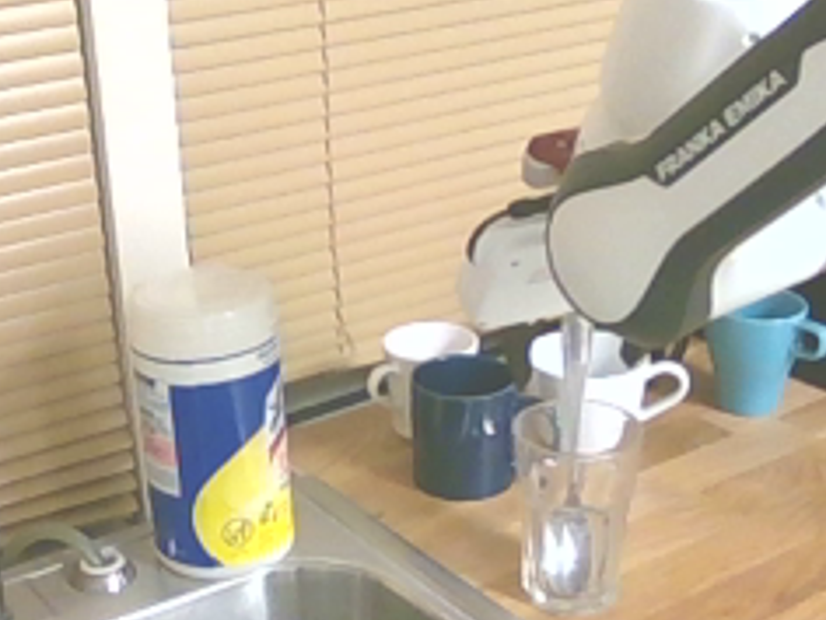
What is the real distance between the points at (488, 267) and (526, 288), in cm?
3.3
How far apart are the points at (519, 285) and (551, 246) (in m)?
0.03
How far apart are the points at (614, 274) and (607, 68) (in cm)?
14.8
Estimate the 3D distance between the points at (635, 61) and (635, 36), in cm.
1.3
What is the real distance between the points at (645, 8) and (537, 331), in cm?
25.0
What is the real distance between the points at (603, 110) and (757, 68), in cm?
20.3
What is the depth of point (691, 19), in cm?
67.6
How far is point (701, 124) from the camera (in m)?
0.59
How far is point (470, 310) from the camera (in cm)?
85.1
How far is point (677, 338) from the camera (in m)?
0.66
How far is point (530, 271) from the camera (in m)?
0.82
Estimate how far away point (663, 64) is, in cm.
70.0
